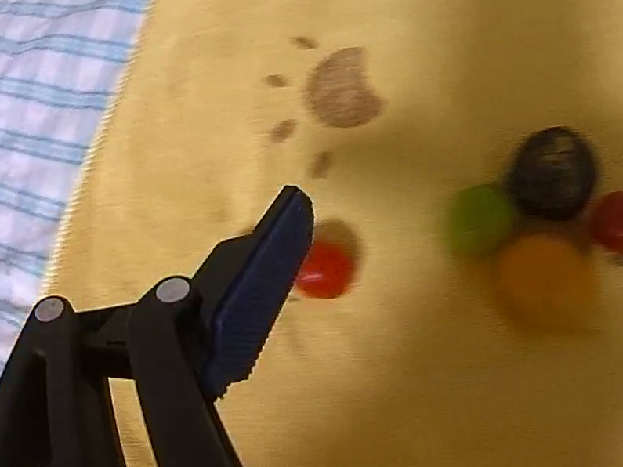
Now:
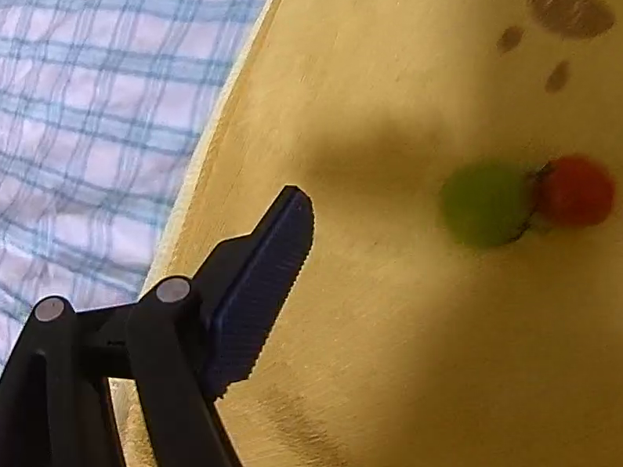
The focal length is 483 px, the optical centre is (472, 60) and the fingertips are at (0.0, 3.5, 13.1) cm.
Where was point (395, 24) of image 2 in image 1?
[199, 118]
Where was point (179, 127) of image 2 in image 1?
[54, 198]
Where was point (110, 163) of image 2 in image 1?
[9, 226]
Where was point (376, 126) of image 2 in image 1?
[180, 205]
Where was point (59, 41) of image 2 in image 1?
out of view
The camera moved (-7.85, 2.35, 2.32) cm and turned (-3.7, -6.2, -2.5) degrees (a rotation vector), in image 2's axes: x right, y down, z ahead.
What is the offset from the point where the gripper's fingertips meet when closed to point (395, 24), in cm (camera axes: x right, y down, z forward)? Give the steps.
Same point in image 1: (199, 118)
Lens distortion: too large to triangulate
Depth ≈ 20.0 cm
Right of the camera = (x - centre x) * depth / focal length = (395 - 472) * 20.0 / 483 = -3.2 cm
Down from the camera = (y - centre y) * depth / focal length = (24 - 60) * 20.0 / 483 = -1.5 cm
Offset = (right, down, depth) - fingertips = (-3.2, -1.5, 20.0) - (0.0, 3.5, 13.1) = (-3.2, -5.0, 6.9) cm
Would closing now pinch that exact spot? no
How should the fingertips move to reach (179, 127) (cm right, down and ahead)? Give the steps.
Same point in image 1: (54, 198)
Lens distortion: too large to triangulate
Depth ≈ 18.4 cm
Right of the camera ≈ -13.0 cm
Down from the camera ≈ 2.9 cm
Offset = (right, down, depth) - fingertips = (-13.0, 2.9, 18.4) - (0.0, 3.5, 13.1) = (-13.0, -0.6, 5.3) cm
Would closing now pinch that exact spot? no
